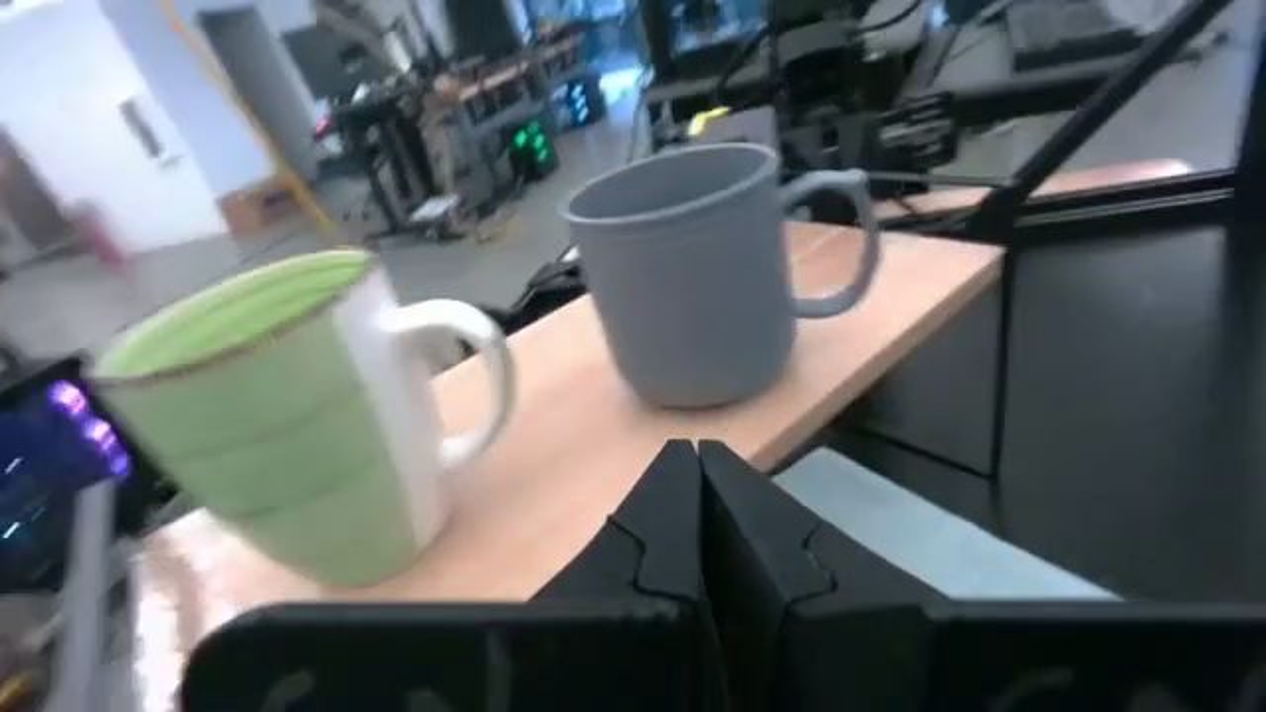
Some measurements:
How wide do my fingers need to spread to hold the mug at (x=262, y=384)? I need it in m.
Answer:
A gripper closing on the mug at (x=262, y=384) needs an opening of about 0.11 meters.
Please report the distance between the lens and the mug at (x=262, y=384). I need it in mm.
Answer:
Looking through the camera, the mug at (x=262, y=384) is about 173 millimeters away.
